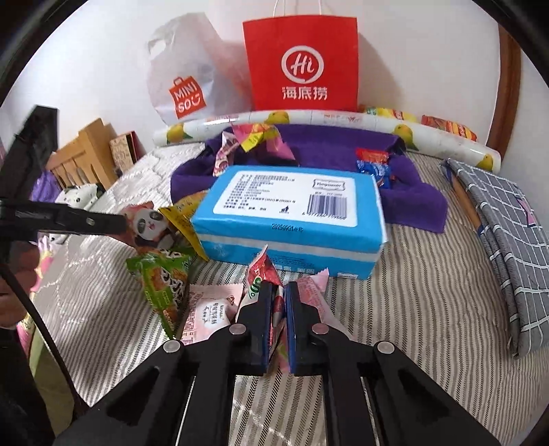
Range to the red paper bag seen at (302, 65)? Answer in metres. About 0.319 metres.
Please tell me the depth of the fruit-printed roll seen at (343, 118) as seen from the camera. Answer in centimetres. I'd say 34.2 centimetres.
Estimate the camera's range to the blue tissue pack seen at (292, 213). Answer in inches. 6.2 inches or so.
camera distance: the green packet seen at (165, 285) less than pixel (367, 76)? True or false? true
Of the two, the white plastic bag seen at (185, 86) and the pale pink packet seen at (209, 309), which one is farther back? The farther one is the white plastic bag.
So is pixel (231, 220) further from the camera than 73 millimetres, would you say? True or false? true
